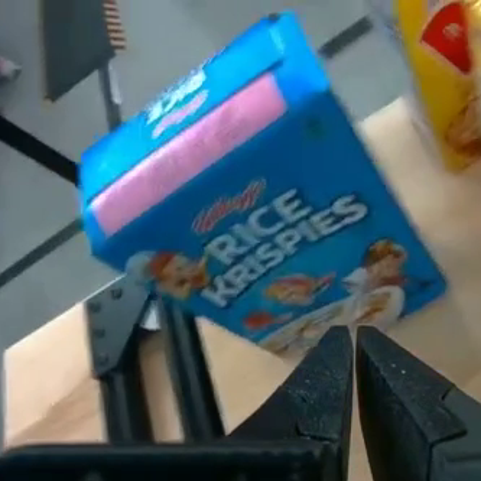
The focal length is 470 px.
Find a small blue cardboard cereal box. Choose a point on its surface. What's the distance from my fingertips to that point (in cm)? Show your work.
Where the fingertips would meet: pixel (353, 346), depth ≈ 11.0 cm
Small blue cardboard cereal box: pixel (243, 210), depth ≈ 11.5 cm
Forward = object depth - fingertip depth = 11.5 - 11.0 = 0.5 cm
Right of the fingertips ≈ -2.7 cm
Down from the fingertips ≈ -3.2 cm
Distance = √(forward² + right² + down²) = √(0.5² + (-2.7)² + (-3.2)²) = 4.2 cm
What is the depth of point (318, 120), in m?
0.10
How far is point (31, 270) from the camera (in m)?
1.83
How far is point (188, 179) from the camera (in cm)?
10.4
